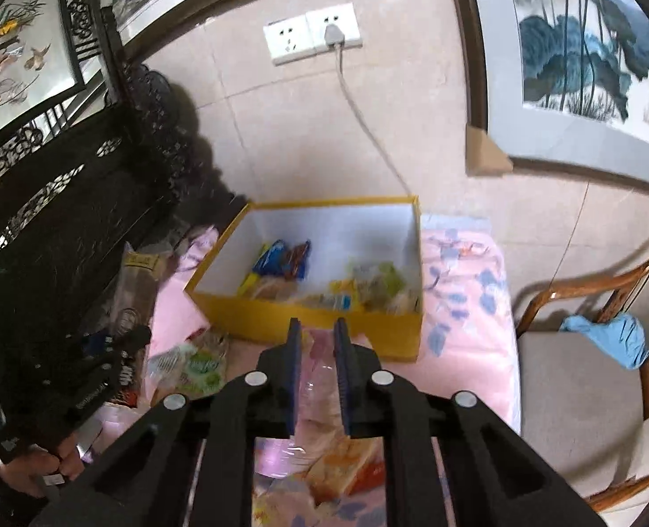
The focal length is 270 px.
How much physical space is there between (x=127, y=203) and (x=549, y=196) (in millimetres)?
942

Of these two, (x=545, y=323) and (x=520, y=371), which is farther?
(x=545, y=323)

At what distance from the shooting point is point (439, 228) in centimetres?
53.3

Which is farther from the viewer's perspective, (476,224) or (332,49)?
(476,224)

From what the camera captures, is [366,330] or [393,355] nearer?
[366,330]

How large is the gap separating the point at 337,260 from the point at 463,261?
23.8 cm

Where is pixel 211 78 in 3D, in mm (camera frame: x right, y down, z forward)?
(-241, -396, 451)

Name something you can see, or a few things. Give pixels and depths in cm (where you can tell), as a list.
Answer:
- yellow box (323,318): 30.1 cm
- table (469,322): 36.5 cm
- pink bag (316,384)
- green pack (199,367): 37.4 cm

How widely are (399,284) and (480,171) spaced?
0.26m

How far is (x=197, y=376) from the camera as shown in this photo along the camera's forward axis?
0.37 meters

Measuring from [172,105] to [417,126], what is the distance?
0.49 meters

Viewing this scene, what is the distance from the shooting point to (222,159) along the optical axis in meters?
0.60

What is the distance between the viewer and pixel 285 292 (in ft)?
1.52

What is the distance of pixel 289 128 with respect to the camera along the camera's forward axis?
50.9 centimetres

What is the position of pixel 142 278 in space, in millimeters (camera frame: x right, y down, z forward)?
(-163, 14, 206)

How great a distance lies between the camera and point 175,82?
0.46 meters

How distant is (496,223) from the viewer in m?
0.53

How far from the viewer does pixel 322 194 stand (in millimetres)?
611
